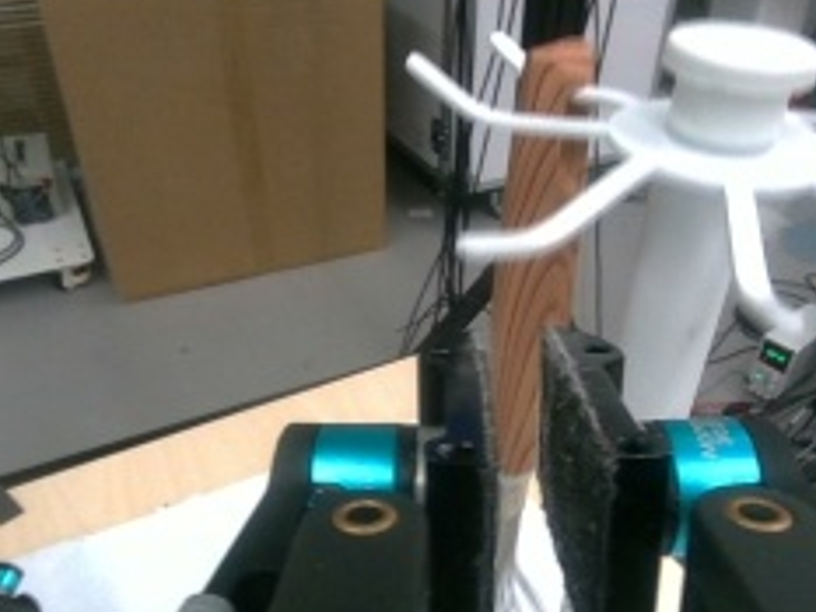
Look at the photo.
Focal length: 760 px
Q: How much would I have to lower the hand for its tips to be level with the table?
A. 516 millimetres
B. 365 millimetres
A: B
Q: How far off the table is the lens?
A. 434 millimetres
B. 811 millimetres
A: A
